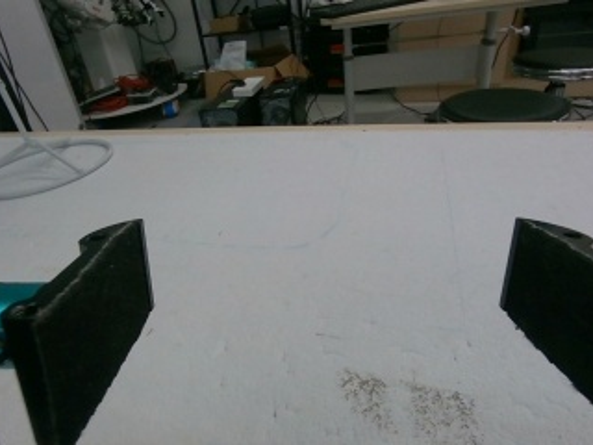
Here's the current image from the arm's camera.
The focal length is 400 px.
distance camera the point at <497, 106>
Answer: I'd say 107.1 centimetres.
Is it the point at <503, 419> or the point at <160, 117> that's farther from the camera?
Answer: It would be the point at <160, 117>.
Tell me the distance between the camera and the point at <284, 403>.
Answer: That's 15.8 centimetres.
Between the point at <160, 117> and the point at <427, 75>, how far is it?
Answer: ~187.2 centimetres
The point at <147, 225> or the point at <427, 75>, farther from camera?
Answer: The point at <427, 75> lies farther out.
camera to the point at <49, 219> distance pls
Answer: It's roughly 31.2 centimetres from the lens.
